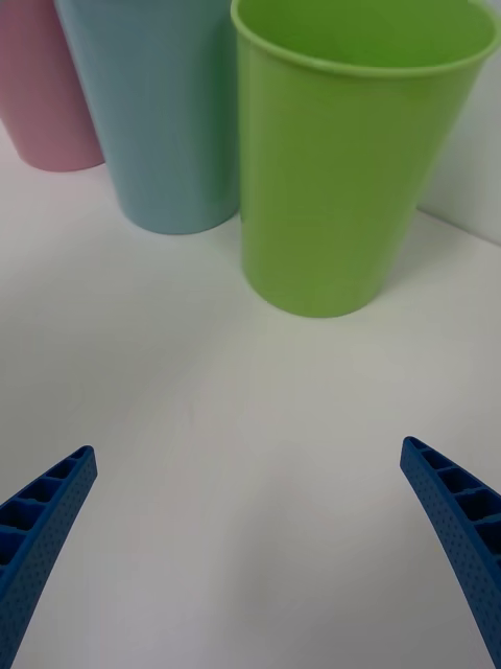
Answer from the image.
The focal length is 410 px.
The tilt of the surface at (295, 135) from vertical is 6°.
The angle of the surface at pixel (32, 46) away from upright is 2°.
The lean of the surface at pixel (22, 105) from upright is 1°.
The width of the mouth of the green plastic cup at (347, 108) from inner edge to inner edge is 16.2 centimetres.
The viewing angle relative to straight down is 34°.
